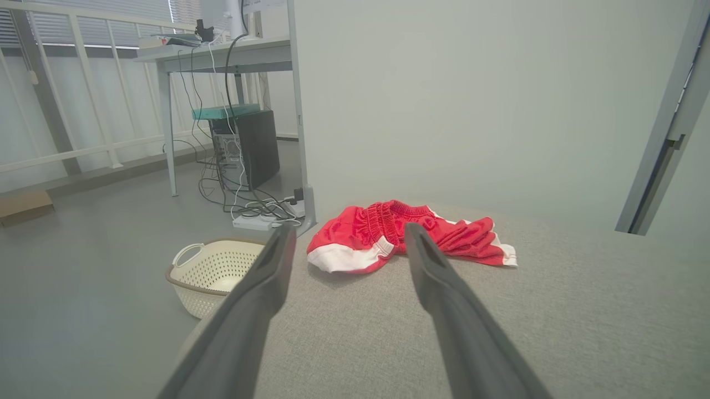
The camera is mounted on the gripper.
<question>Tell me: the point at x=96, y=374 or the point at x=195, y=270, which is nearer the camera?</question>
<answer>point at x=96, y=374</answer>
<question>Guess how far the point at x=594, y=119 is from the lens. Measure in cm. Number only.</question>
<answer>61.0</answer>
<question>Depth check: is the point at x=456, y=235 in front of the point at x=279, y=47 from the camera's point of view? Yes or no?</question>
<answer>Yes.</answer>
